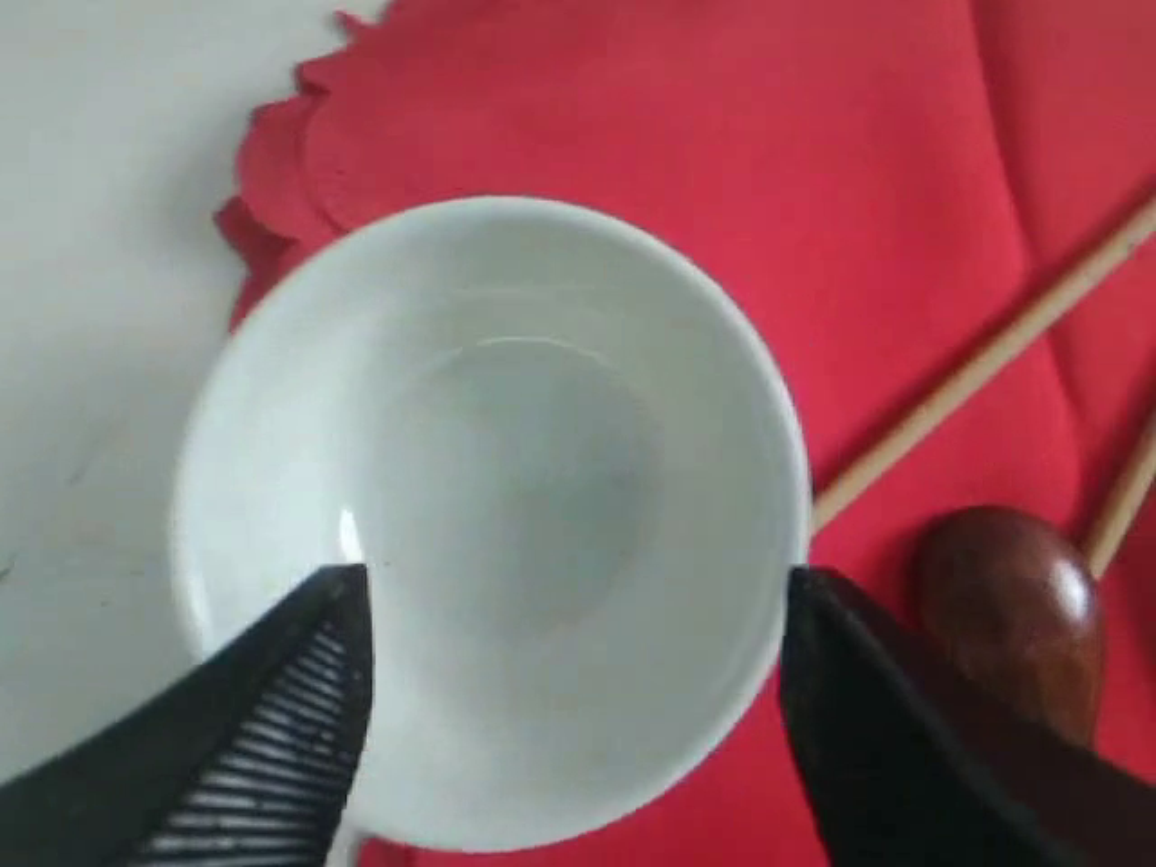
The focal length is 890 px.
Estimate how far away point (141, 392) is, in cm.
24.1
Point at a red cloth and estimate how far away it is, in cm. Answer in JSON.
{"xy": [723, 181], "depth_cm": 23.2}
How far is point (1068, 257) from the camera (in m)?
0.226
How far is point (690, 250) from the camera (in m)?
0.231
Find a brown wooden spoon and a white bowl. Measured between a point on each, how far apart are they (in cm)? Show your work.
Brown wooden spoon: pixel (1012, 616), depth ≈ 20.8 cm
White bowl: pixel (490, 470), depth ≈ 22.9 cm
Difference in the image plane ≈ 12.7 cm
Depth difference = 22.9 - 20.8 = 2.1 cm
Total distance = √(difference in the image plane² + depth difference²) = √(12.7² + 2.1²) = 12.9 cm
